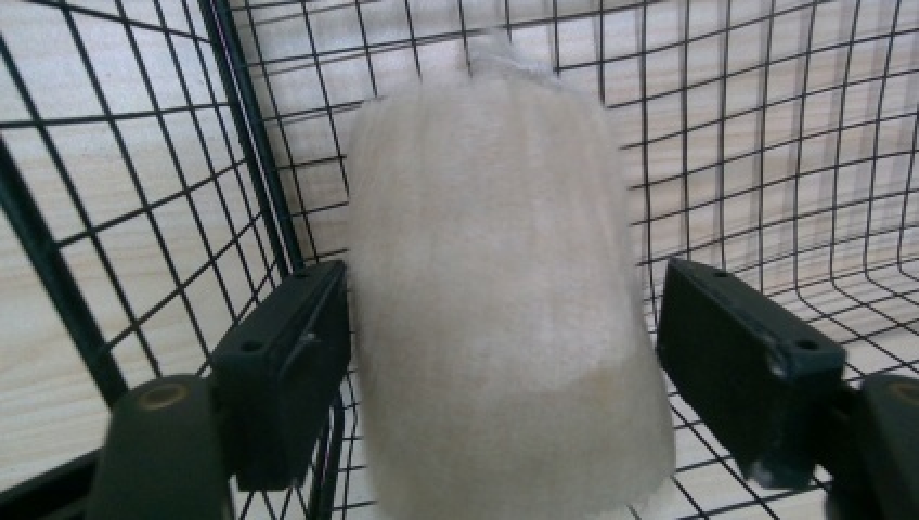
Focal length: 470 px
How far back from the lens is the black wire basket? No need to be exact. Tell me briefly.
126 mm.
